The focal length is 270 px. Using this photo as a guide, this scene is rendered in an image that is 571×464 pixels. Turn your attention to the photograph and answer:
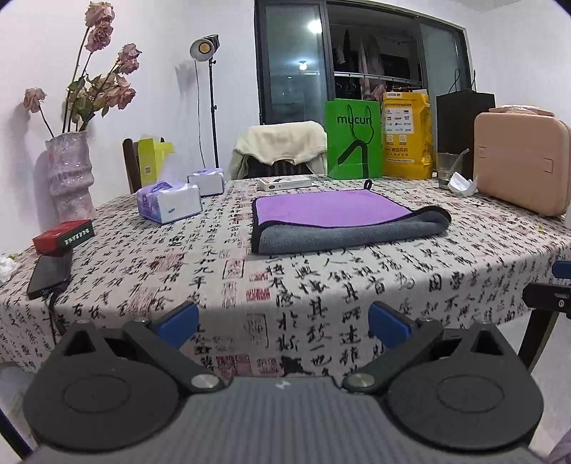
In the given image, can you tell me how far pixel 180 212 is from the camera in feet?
1.608

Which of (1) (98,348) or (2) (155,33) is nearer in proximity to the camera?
(1) (98,348)

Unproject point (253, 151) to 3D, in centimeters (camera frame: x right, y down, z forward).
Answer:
(-18.8, -51.9, 154.3)

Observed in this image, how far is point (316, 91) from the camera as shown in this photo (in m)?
2.156

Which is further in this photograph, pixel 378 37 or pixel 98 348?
pixel 378 37

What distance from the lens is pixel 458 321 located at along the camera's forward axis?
0.882 ft

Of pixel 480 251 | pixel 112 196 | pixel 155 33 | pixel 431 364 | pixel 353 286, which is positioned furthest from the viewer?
pixel 155 33

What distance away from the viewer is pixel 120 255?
34.4 cm

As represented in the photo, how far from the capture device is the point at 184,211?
498mm

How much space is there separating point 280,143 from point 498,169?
4.268ft

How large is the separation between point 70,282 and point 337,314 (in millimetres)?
333

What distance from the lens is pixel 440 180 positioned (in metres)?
0.674

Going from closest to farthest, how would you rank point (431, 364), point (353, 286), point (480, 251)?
point (431, 364) < point (353, 286) < point (480, 251)

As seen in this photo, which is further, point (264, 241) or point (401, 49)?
point (401, 49)

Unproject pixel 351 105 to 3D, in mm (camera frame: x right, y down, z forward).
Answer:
(215, -424, 765)

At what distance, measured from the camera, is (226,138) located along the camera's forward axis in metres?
1.950

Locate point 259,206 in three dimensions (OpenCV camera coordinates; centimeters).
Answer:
(-4.9, -6.2, 52.7)

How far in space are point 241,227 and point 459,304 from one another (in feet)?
1.108

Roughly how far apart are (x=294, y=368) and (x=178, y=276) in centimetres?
16.1

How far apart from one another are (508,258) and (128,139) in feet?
4.082

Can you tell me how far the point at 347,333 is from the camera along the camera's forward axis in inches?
9.77

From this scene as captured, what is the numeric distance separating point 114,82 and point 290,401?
777mm

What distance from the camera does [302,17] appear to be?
1.823 meters
